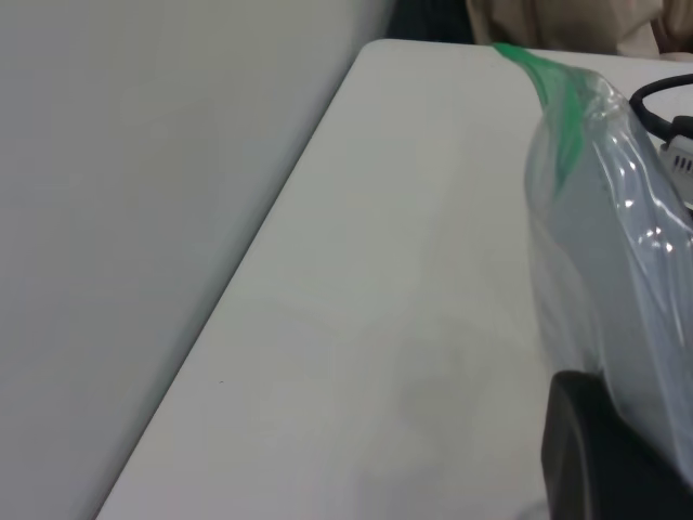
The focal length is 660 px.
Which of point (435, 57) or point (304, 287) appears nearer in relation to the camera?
point (304, 287)

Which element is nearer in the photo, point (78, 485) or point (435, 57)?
point (78, 485)

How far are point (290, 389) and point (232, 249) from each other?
153mm

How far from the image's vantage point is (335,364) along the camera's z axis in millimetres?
474

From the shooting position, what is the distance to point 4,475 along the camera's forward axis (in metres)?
0.37

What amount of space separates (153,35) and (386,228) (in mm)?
242

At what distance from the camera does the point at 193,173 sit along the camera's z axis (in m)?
0.49

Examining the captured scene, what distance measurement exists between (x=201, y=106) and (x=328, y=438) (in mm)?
255

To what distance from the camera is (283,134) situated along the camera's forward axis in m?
0.63

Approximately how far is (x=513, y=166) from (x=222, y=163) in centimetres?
26.9

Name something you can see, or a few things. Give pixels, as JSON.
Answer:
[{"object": "bag", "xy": [617, 249]}]

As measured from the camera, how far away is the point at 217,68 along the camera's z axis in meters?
0.50

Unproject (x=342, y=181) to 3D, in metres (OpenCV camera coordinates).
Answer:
(-0.010, -0.081, 0.619)

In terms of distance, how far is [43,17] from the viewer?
0.34 m

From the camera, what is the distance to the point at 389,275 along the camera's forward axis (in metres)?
0.53

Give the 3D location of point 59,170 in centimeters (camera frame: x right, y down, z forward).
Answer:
(-16.1, -5.3, 36.7)

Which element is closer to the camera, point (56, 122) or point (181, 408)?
point (56, 122)

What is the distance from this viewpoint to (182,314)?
50.4cm
